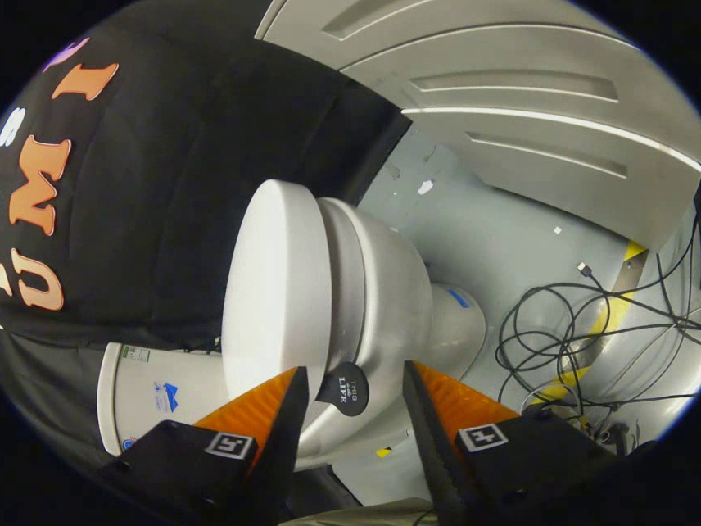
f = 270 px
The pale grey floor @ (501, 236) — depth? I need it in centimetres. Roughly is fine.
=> 51 centimeters
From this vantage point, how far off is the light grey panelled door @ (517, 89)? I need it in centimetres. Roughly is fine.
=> 15 centimeters
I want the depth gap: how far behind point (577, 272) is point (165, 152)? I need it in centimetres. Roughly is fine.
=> 29 centimeters
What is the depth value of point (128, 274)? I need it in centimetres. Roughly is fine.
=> 83 centimeters
